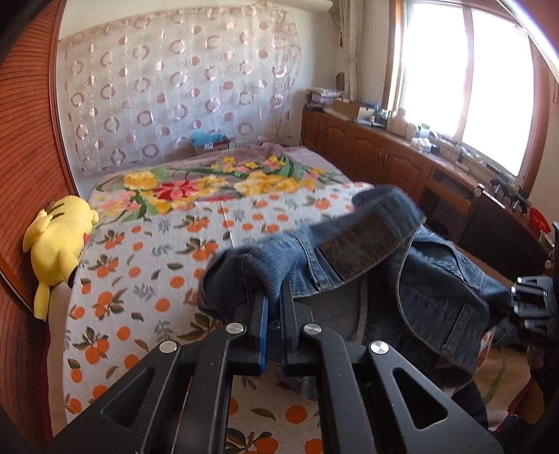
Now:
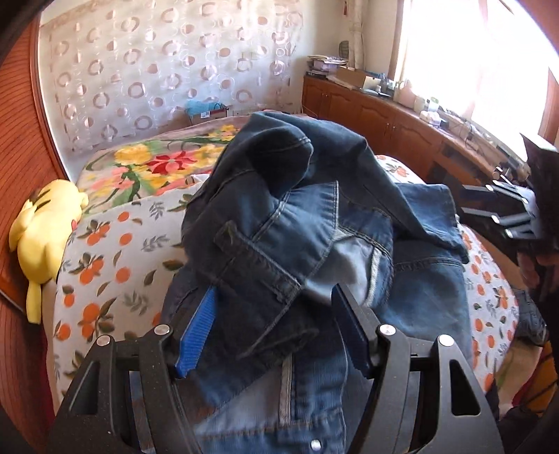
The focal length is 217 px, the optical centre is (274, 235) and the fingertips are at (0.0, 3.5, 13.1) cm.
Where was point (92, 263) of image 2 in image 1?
[108, 262]
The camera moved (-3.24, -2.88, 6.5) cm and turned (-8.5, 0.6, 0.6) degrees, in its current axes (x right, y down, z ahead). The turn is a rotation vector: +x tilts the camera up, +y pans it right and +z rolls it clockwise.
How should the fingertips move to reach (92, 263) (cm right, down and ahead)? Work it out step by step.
Match in image 1: (108, 262)
Lens distortion: noticeable, but triangulation still works here
Corrected for the turn = (108, 262) rotated by (8.5, -0.6, -0.6) degrees = (106, 232)
Disparity in y = 232 - 263 = -31 px
Pixels from centre = 232 - 235 = -3 px
Depth = (focal length · move down - pixels from centre · move ahead) / disparity = (217 · (-2.88) - (-3) · 6.5) / (-31) = (-624.96 - (-19.5)) / (-31) = -605.46 / (-31) = 19.5 cm
Right of the camera ≈ -22.6 cm
Down from the camera ≈ 3.4 cm
From the fingertips = (right, down, depth) - fingertips = (-22.6, 3.4, 19.5) - (0.0, 3.5, 13.1) = (-22.6, -0.1, 6.4) cm
Would the fingertips close on that exact spot? no
